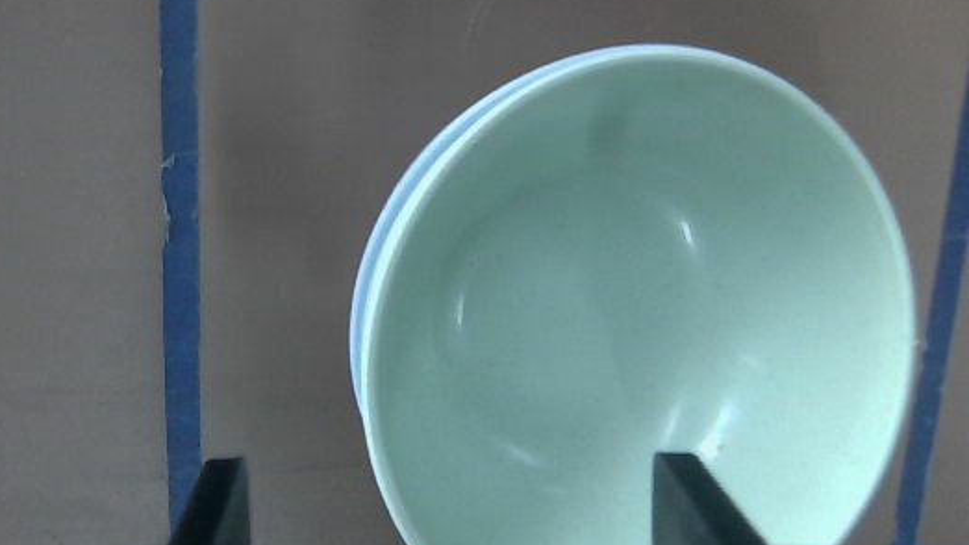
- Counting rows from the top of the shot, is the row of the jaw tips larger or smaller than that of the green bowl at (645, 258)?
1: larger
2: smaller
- 1
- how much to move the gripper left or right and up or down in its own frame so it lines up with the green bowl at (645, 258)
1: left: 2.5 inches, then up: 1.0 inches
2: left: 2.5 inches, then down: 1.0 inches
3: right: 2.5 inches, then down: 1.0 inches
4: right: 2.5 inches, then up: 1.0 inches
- 4
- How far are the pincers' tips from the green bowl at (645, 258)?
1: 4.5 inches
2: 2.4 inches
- 1
